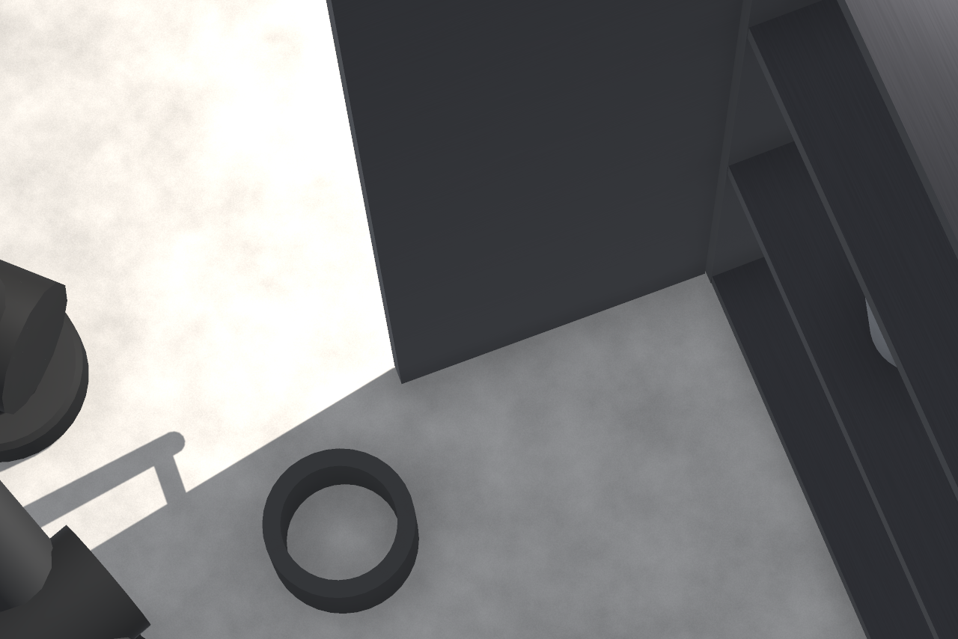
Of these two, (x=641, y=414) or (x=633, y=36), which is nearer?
(x=633, y=36)

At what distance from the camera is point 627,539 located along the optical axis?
198.4 centimetres

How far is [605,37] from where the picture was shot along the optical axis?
1578 mm

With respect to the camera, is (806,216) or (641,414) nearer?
(806,216)

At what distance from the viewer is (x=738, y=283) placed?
202.2cm

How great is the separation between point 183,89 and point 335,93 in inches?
4.17

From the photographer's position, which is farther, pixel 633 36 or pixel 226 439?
pixel 226 439

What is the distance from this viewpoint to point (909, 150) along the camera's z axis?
138.1 centimetres

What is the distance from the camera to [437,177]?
168.0 centimetres

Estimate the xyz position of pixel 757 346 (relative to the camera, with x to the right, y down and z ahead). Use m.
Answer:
(0.186, 0.018, 2.008)

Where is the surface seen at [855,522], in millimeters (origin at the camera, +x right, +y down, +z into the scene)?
(247, 133, 1970)

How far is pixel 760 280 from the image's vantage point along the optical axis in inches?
79.61

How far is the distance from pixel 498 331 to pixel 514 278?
97mm

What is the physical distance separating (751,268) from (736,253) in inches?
1.30

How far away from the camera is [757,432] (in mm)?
2004

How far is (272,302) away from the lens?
204.1 cm

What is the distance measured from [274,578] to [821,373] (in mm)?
418

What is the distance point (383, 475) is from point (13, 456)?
0.252 meters

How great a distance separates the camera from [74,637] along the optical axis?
1.532 metres

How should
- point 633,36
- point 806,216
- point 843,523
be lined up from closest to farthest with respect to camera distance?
point 633,36 < point 806,216 < point 843,523

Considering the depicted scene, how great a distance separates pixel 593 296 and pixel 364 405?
17.1 centimetres

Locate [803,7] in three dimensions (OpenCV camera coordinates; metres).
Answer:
(0.175, -0.169, 1.623)

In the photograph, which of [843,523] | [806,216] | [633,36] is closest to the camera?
[633,36]
